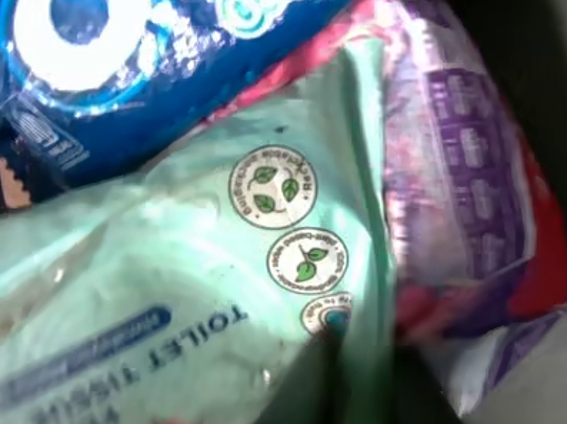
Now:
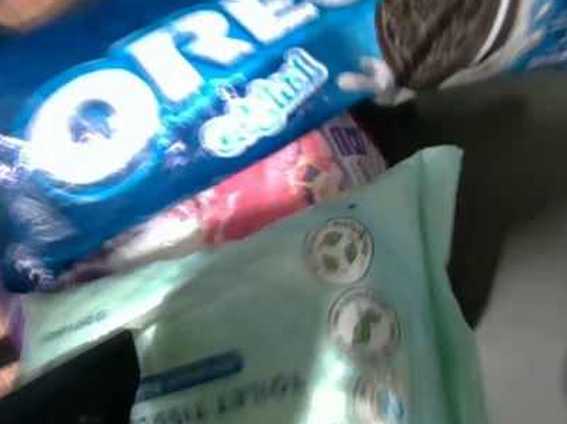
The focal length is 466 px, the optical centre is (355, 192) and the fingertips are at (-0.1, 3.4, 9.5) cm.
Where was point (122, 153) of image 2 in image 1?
[119, 46]
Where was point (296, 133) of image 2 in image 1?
out of view
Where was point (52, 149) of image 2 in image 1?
[39, 47]
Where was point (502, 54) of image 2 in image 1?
out of view
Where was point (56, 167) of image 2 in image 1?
[49, 71]
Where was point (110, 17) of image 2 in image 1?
out of view
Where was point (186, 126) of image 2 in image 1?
out of view
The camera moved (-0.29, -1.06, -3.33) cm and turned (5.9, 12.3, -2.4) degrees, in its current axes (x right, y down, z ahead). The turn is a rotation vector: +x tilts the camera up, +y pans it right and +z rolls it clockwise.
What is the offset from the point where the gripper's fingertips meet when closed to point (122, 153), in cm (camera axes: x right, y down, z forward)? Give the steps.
Same point in image 1: (119, 46)
Lens distortion: small
With the camera's turn undone = (119, 46) rotated by (-5.9, -12.3, 2.4) degrees = (-8, 67)
Parallax in x = -8 - 122 = -130 px
Pixels from centre = -8 - 355 = -363 px
Depth = (focal length * move right - pixels from centre * move ahead) / parallax = (466 * (-0.29) - (-363) * (-3.33)) / (-130) = (-135.14 - 1208.79) / (-130) = -1343.93 / (-130) = 10.3 cm
Right of the camera = (x - centre x) * depth / focal length = (122 - 355) * 10.3 / 466 = -5.2 cm
Down from the camera = (y - centre y) * depth / focal length = (153 - 192) * 10.3 / 466 = -0.9 cm
From the fingertips = (right, down, depth) - fingertips = (-5.2, -0.9, 10.3) - (-0.1, 3.4, 9.5) = (-5.1, -4.3, 0.8) cm
Is that point where the fingertips would close? no
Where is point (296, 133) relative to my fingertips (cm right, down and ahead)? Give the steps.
Same point in image 1: out of view, so can't triangulate
Estimated depth ≈ 10.8 cm
Right of the camera = (x - centre x) * depth / focal length = (296 - 355) * 10.8 / 466 = -1.4 cm
Down from the camera = (y - centre y) * depth / focal length = (133 - 192) * 10.8 / 466 = -1.4 cm
From the fingertips = (right, down, depth) - fingertips = (-1.4, -1.4, 10.8) - (-0.1, 3.4, 9.5) = (-1.3, -4.8, 1.3) cm
Is that point where the fingertips would close? no
